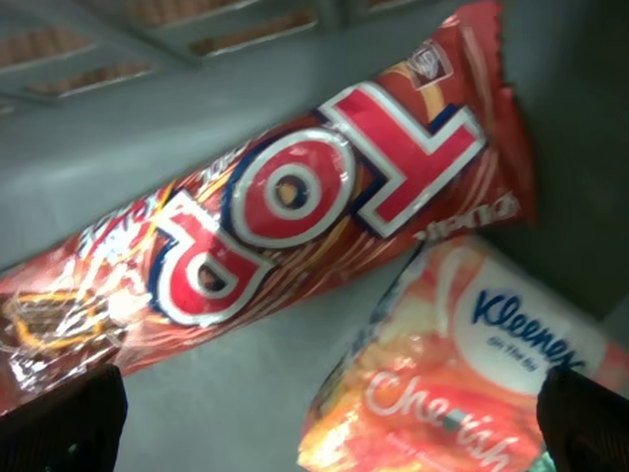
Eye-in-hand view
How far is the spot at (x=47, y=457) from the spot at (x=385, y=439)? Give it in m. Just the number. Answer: 0.073
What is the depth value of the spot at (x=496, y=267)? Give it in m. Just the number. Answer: 0.099
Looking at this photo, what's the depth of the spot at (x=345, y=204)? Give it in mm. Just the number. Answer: 100
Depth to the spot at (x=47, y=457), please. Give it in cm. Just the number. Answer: 7.7
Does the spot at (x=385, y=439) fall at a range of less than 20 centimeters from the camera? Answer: yep
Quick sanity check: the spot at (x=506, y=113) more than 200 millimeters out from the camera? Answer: nope
